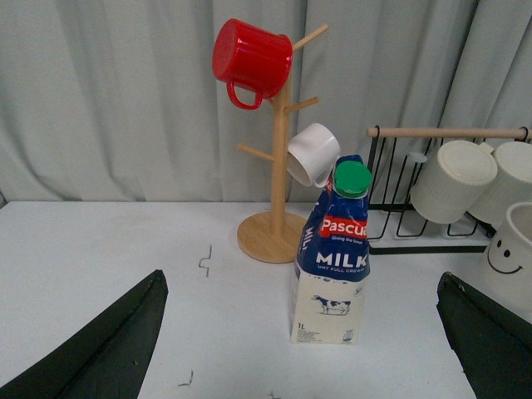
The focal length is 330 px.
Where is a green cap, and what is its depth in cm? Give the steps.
Pixel: (352, 174)
Opposite edges: (334, 179), (371, 179)
Apparent size = 371 - 334 = 37 px
True size ≈ 3.0 cm
Depth = focal length * true size / apparent size = 330 * 3.0 / 37 = 26.8 cm
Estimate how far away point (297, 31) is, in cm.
44.9
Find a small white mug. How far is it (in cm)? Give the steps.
Pixel: (455, 176)
Opposite edges: (421, 215), (485, 142)
Apparent size = sqrt((485 - 421)^2 + (215 - 142)^2) = 97 px
True size ≈ 12.8 cm
Depth = focal length * true size / apparent size = 330 * 12.8 / 97 = 43.5 cm
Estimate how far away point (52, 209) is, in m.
0.596
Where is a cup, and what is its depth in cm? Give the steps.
Pixel: (252, 57)
Opposite edges: (236, 106), (261, 29)
Apparent size = sqrt((261 - 236)^2 + (106 - 29)^2) = 81 px
True size ≈ 8.4 cm
Depth = focal length * true size / apparent size = 330 * 8.4 / 81 = 34.2 cm
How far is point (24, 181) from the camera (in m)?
0.581
